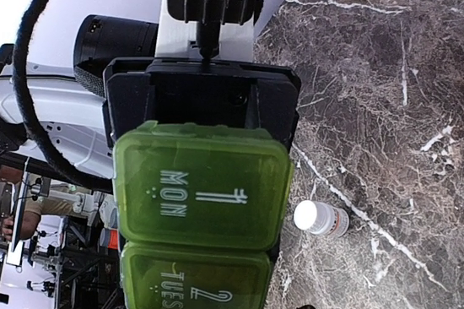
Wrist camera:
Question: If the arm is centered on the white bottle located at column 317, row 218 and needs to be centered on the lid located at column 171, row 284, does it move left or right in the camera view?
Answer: left

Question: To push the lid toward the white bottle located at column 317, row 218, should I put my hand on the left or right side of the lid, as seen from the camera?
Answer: left

